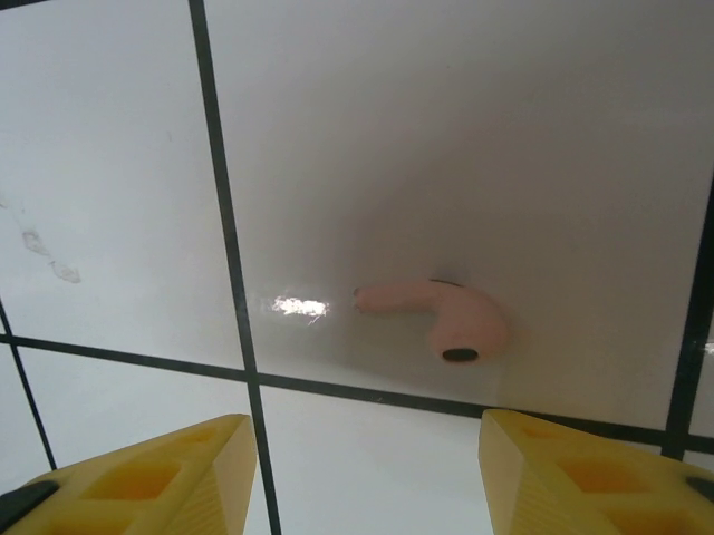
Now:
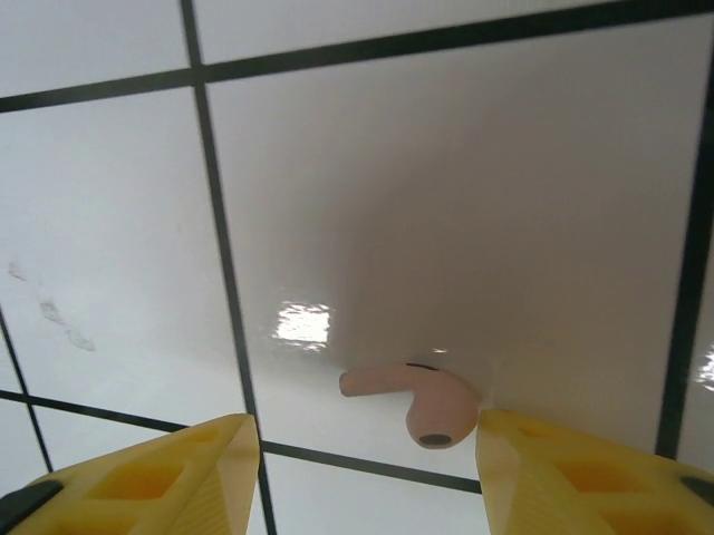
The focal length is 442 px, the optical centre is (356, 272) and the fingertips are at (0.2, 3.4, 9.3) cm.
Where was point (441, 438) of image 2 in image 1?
[466, 353]
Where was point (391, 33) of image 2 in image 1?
out of view
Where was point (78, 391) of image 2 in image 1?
[65, 328]
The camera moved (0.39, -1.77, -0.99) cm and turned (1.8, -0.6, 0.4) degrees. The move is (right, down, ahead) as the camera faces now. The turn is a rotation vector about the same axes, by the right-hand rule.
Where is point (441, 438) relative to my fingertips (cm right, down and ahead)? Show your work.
Same point in image 1: (466, 353)
Lens distortion: small
Corrected for the turn = (466, 353) rotated by (-1.8, 0.6, -0.4) degrees = (472, 367)
Shift in y = 367 - 438 = -71 px
Pixels from centre = 367 - 272 = 95 px
Depth = (focal length * move down - pixels from centre * move ahead) / shift = (442 * (-1.77) - 95 * (-0.99)) / (-71) = (-782.34 - (-94.05)) / (-71) = -688.29 / (-71) = 9.7 cm
Right of the camera = (x - centre x) * depth / focal length = (441 - 356) * 9.7 / 442 = 1.9 cm
Down from the camera = (y - centre y) * depth / focal length = (438 - 272) * 9.7 / 442 = 3.6 cm
From the fingertips = (right, down, depth) - fingertips = (1.9, 3.6, 9.7) - (0.2, 3.4, 9.3) = (1.7, 0.2, 0.4) cm
If I closed now, would that point be between the fingertips? yes
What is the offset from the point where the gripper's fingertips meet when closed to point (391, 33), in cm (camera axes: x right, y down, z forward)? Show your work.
Same point in image 1: out of view, so can't triangulate
Estimated depth ≈ 8.4 cm
Right of the camera = (x - centre x) * depth / focal length = (391 - 356) * 8.4 / 442 = 0.7 cm
Down from the camera = (y - centre y) * depth / focal length = (33 - 272) * 8.4 / 442 = -4.5 cm
From the fingertips = (right, down, depth) - fingertips = (0.7, -4.5, 8.4) - (0.2, 3.4, 9.3) = (0.5, -7.9, -0.9) cm
If I closed now, would that point be between the fingertips? no
